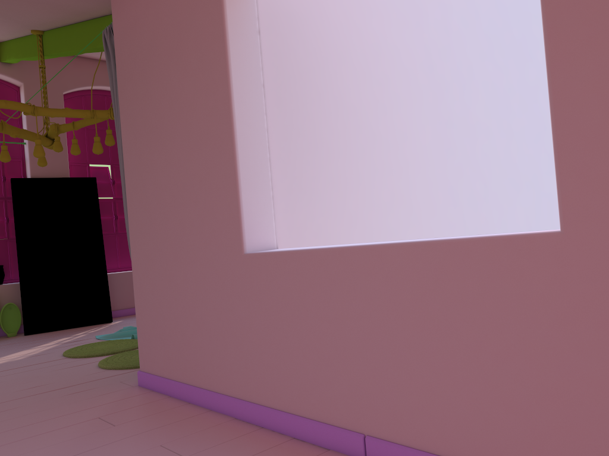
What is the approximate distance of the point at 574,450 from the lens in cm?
164

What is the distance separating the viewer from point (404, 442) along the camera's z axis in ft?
6.96

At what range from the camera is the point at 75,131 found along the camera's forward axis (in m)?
8.33

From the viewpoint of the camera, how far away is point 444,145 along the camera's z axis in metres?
4.41

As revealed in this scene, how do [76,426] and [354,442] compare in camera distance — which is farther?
[76,426]

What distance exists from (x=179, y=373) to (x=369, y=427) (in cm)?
162

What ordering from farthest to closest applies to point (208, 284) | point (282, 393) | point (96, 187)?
point (96, 187)
point (208, 284)
point (282, 393)

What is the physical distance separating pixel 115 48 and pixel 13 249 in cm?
493

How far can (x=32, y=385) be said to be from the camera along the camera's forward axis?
165 inches

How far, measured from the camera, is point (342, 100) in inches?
141

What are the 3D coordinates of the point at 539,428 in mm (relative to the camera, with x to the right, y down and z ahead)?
(764, 634, 1713)

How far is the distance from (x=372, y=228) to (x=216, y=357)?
1.39m

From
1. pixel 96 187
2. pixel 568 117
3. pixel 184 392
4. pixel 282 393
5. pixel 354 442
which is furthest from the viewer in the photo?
pixel 96 187

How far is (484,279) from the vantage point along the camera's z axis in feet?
6.00

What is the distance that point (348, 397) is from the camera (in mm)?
2339

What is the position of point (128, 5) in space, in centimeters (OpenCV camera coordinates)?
(-124, -162, 372)

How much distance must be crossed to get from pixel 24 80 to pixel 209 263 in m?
6.24

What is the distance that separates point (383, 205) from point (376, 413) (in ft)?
6.17

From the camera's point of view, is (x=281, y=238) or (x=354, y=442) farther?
(x=281, y=238)

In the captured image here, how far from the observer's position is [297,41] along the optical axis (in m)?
3.34

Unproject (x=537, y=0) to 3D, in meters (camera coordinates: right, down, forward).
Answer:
(2.61, -2.62, 5.89)

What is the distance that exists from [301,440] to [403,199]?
6.71 ft

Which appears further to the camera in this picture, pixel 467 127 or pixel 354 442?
pixel 467 127
